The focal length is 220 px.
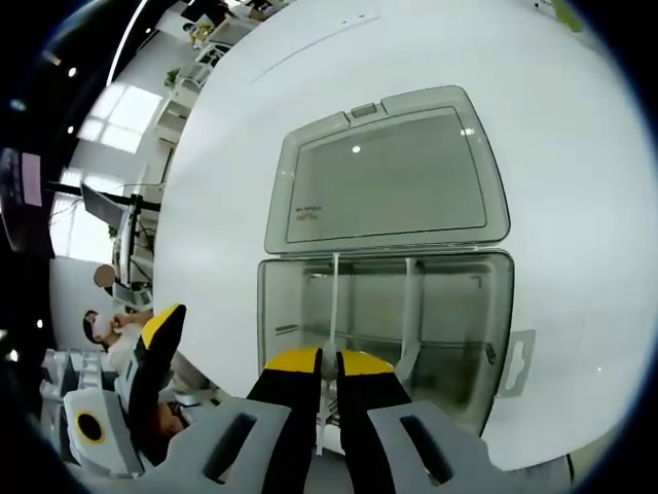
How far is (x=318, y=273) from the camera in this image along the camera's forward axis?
182mm

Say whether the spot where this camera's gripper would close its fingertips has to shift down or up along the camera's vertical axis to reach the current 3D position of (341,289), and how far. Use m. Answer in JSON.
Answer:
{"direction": "up", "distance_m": 0.032}

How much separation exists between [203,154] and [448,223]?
0.485 meters

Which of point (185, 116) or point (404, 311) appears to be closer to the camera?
point (404, 311)

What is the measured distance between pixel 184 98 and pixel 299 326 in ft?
13.157

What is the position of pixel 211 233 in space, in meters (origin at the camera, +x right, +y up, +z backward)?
(-0.183, 0.029, -0.300)

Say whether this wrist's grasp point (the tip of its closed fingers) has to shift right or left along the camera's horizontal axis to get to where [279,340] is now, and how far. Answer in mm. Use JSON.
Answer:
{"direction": "left", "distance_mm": 45}

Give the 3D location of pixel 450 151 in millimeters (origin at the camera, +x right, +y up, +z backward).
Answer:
(75, 62, -110)

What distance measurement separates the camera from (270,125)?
255mm

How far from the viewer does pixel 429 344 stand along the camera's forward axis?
128 millimetres

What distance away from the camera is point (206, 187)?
338 millimetres

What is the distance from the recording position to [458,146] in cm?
10.7

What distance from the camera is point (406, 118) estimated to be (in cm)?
12.9

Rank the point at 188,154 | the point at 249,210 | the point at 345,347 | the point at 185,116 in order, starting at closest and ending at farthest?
the point at 345,347, the point at 249,210, the point at 188,154, the point at 185,116

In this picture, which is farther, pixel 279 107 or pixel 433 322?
pixel 279 107

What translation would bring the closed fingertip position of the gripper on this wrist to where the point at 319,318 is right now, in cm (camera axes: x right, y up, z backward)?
(-1.3, 0.6, -5.2)

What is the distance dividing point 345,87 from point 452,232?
201 mm

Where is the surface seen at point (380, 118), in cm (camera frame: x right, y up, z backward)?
(3.9, 10.1, -14.0)

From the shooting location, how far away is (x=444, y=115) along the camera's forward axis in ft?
0.368

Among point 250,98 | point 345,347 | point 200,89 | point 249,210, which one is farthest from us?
point 200,89

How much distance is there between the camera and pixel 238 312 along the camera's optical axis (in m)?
0.242

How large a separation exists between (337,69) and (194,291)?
40.2 centimetres

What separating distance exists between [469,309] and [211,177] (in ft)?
1.343

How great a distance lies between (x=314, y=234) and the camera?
0.155 m

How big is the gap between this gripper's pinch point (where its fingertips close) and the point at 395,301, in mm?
54

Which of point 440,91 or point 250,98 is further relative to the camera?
point 250,98

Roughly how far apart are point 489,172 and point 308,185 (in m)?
0.130
